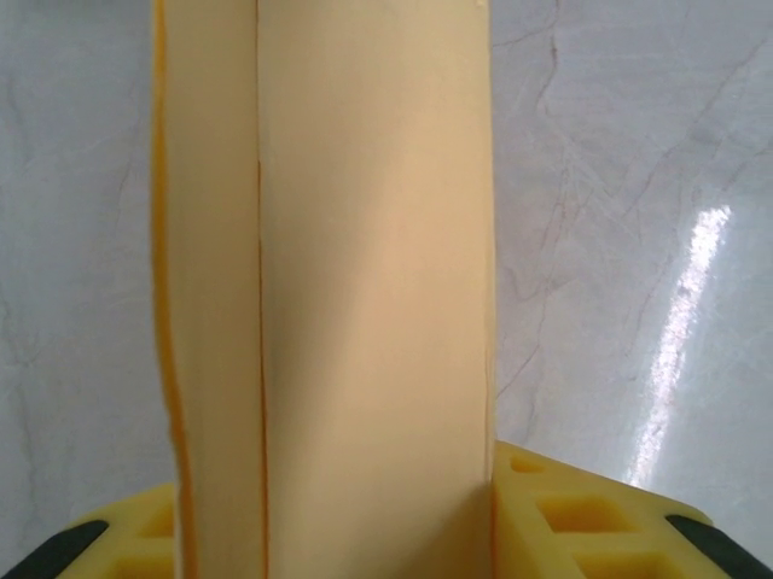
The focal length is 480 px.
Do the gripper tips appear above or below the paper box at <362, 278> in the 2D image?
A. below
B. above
A.
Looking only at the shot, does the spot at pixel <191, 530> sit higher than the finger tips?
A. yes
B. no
B.
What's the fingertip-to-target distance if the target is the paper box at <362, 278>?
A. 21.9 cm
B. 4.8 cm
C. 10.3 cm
B.
